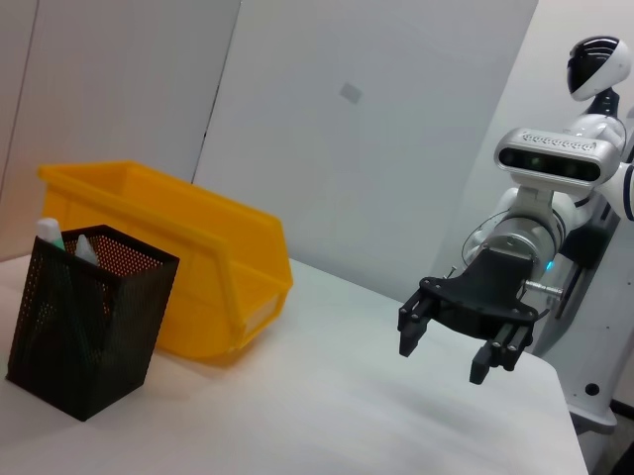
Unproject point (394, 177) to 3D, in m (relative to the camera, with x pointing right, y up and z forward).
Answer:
(0.125, 0.093, 0.896)

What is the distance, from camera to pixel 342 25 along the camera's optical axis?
0.873m

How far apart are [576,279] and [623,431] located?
0.974m

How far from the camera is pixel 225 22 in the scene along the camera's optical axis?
2.857 feet

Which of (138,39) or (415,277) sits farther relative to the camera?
(415,277)

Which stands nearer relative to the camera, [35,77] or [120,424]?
[120,424]

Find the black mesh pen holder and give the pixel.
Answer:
[87,318]

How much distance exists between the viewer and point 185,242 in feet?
1.642

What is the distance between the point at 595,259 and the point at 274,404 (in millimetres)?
1687

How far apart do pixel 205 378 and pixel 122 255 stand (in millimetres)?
130

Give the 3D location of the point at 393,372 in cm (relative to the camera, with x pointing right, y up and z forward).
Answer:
(8.9, -14.2, 64.7)

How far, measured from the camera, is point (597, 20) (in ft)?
7.412

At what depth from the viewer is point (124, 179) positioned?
0.640 m

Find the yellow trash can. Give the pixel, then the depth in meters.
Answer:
(214, 262), 0.497 meters

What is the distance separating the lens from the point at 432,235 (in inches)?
35.54

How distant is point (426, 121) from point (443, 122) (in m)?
0.024

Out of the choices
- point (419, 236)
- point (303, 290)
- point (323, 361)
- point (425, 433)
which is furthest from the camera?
point (419, 236)

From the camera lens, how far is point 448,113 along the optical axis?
0.865 m

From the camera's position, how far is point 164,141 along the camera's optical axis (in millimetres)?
832
